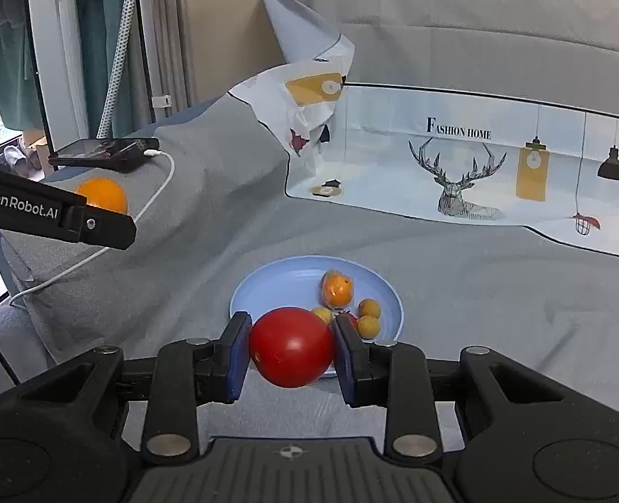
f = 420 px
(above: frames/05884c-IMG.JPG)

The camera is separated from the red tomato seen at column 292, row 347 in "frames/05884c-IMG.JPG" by 12.5cm.
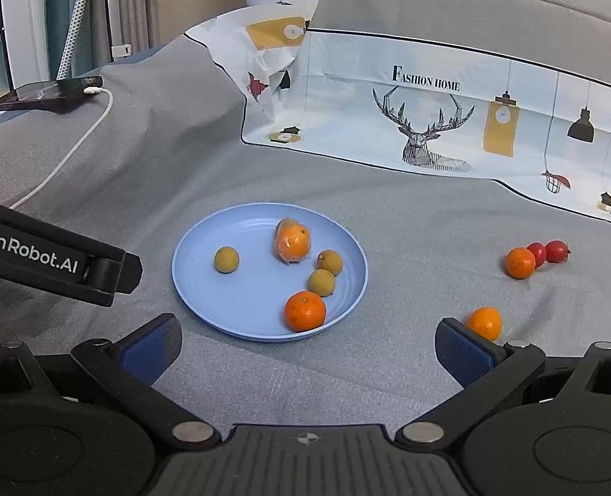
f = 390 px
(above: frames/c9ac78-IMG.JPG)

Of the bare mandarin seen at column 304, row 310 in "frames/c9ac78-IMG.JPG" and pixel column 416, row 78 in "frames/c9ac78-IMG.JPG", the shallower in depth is the bare mandarin seen at column 304, row 310 in "frames/c9ac78-IMG.JPG".
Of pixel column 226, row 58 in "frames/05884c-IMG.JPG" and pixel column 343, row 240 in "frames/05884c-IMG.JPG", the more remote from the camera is pixel column 226, row 58 in "frames/05884c-IMG.JPG".
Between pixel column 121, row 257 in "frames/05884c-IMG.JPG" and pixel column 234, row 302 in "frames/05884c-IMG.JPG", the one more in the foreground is pixel column 121, row 257 in "frames/05884c-IMG.JPG".
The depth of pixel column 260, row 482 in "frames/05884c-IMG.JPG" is 5.2cm.
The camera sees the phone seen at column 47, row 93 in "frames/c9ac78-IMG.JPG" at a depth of 34.5cm.
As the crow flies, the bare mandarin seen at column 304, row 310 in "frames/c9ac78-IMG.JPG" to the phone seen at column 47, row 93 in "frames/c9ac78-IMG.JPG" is 36.7cm.
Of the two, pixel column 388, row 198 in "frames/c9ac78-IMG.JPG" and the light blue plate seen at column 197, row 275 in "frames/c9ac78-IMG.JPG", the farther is pixel column 388, row 198 in "frames/c9ac78-IMG.JPG".
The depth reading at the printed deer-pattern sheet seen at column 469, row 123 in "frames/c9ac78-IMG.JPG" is 64.5cm.
